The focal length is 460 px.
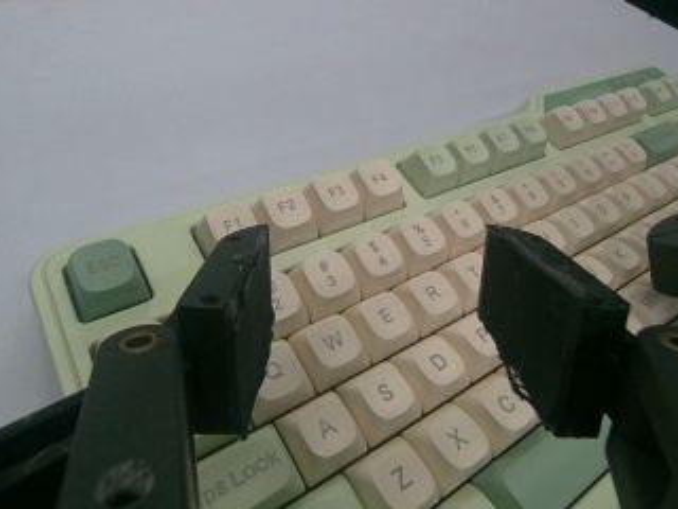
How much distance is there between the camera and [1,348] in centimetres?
14.1

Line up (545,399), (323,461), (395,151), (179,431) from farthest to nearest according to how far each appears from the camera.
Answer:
1. (395,151)
2. (323,461)
3. (545,399)
4. (179,431)

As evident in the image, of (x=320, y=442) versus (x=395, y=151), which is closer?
(x=320, y=442)

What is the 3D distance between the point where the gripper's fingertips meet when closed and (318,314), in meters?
0.031

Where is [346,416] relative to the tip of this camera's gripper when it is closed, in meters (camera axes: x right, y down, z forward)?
(-0.006, 0.039, 0.003)

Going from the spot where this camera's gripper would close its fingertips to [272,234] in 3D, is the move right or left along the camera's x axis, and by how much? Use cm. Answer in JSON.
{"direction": "left", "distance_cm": 2.9}

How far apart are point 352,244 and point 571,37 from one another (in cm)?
35.9

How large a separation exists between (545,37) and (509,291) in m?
0.369

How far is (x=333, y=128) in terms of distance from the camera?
0.808 feet

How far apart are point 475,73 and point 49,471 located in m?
0.328

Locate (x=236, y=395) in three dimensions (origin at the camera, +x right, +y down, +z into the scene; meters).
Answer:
(-0.016, 0.022, 0.072)

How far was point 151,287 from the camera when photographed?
0.430ft

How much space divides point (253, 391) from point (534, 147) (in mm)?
173

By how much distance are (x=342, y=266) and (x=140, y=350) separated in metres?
0.081

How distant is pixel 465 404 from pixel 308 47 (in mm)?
251

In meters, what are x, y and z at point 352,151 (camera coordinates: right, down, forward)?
(0.007, -0.053, 0.236)

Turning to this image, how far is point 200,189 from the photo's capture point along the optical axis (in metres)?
0.200

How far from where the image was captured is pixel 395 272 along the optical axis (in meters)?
0.145

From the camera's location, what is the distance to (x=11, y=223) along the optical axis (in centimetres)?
17.1

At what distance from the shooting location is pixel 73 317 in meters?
0.121

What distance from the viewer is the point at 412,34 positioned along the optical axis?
336 mm

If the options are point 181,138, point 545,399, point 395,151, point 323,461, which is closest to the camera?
point 545,399

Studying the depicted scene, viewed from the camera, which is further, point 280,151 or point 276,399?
point 280,151

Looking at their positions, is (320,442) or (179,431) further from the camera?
(320,442)

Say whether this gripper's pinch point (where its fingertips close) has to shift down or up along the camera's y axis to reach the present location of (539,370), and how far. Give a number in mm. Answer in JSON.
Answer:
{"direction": "down", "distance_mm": 18}

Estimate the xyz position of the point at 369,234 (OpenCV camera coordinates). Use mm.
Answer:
(10, -7, 150)

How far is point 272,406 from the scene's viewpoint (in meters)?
0.114
